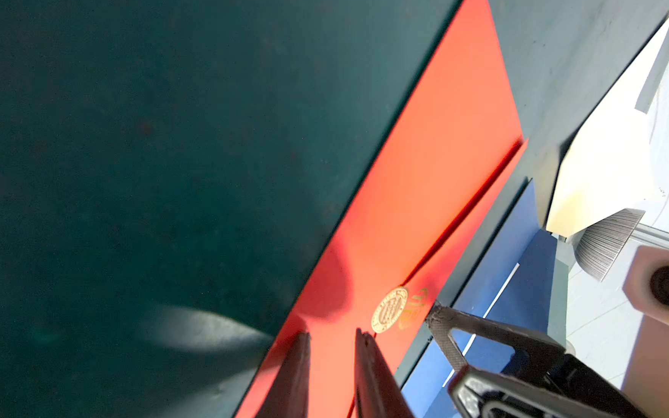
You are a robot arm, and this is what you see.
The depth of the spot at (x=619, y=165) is 298 mm.
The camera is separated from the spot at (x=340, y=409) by 143 mm.
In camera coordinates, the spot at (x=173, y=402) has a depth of 73 mm.
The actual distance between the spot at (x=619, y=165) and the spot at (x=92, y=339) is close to 463 mm.
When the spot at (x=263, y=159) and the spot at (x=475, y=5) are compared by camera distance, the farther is the spot at (x=475, y=5).
